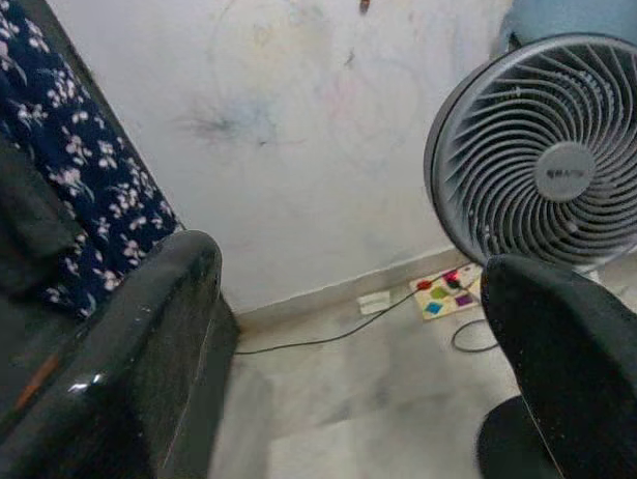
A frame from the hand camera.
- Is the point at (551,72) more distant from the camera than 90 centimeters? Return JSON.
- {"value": false}
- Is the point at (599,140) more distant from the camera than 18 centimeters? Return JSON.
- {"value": true}
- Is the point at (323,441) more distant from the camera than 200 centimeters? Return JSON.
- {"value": false}
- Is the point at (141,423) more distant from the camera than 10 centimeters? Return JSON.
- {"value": false}
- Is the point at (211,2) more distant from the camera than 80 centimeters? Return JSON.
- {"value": true}
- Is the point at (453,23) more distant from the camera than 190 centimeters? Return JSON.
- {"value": false}
